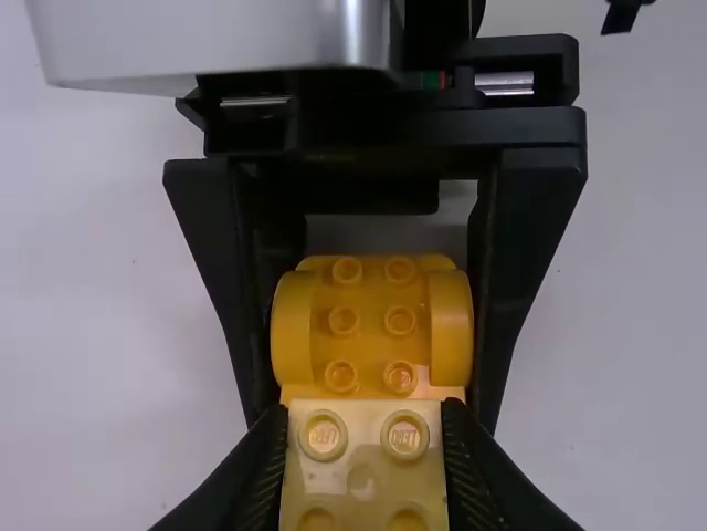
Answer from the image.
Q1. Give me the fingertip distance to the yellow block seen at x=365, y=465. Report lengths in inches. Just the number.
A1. 0.3

